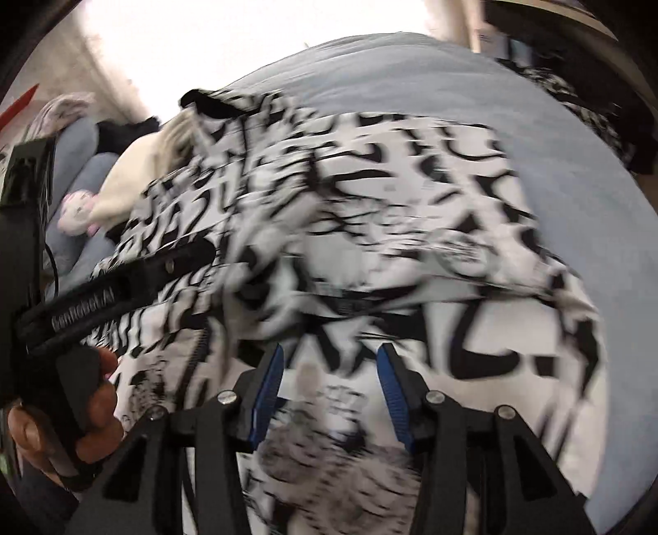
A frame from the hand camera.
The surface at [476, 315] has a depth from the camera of 5in.
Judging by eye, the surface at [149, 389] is 6in from the camera.
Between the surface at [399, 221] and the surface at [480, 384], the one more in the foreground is the surface at [480, 384].
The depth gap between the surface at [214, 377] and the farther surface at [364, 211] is 3in.
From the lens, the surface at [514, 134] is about 9in away.
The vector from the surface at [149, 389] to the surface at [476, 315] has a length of 10in.
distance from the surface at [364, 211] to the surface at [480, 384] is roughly 7in
